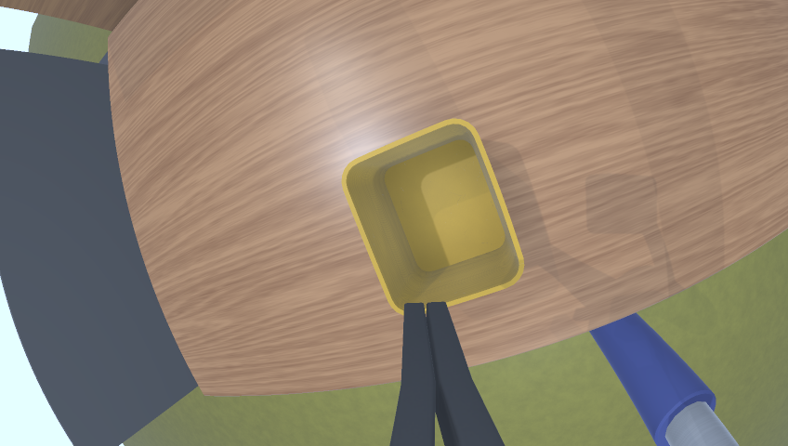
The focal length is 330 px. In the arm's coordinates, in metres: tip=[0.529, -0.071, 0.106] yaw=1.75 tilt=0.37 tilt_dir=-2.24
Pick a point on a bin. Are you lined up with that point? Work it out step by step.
Bin: pixel (434, 217)
Where the gripper would land: (455, 228)
Error right in the picture ≈ -0.018 m
Error up in the picture ≈ 0.009 m
Picture right, in the arm's axes = (cos(yaw), sin(yaw)) = (cos(1.75), sin(1.75)) = (-0.178, 0.984)
Picture up, in the arm's axes = (-sin(yaw), cos(yaw)) = (-0.984, -0.178)
Move = error right · picture right + error up · picture up = -0.018 · (-0.178, 0.984) + 0.009 · (-0.984, -0.178) = (-0.006, -0.019) m
Target = tip + move = (0.529, -0.071) + (-0.006, -0.019) = (0.523, -0.090) m
Length of the move = √((-0.006)² + (-0.019)²) = 0.01992 m
Lined up (within 0.02 m)? 0.01992 < 0.02, so yes
